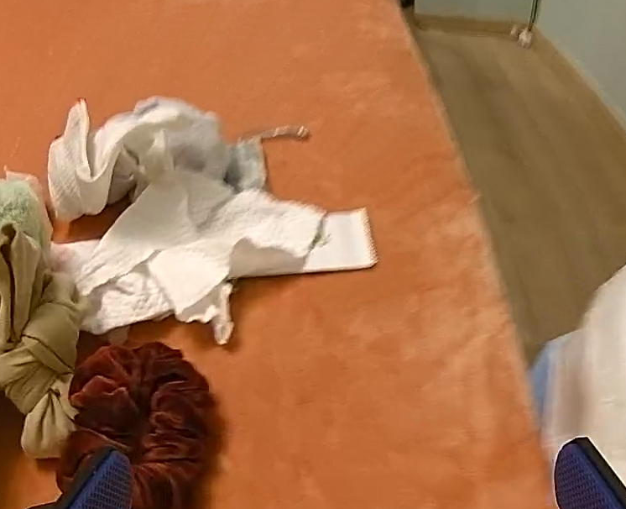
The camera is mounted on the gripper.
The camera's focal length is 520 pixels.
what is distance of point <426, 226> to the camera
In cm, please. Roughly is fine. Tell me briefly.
From the viewpoint of this photo, point <426, 226> is 33 centimeters away.

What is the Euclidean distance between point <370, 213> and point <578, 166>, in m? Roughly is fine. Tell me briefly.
The 3D distance between point <370, 213> and point <578, 166> comes to 1.12 meters.

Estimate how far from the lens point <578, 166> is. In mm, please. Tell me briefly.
From the lens, point <578, 166> is about 1223 millimeters away.

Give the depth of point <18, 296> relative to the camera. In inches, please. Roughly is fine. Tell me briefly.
From the lens, point <18, 296> is about 8 inches away.

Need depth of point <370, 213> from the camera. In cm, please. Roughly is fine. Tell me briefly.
The depth of point <370, 213> is 33 centimeters.

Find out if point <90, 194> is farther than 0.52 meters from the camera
No.

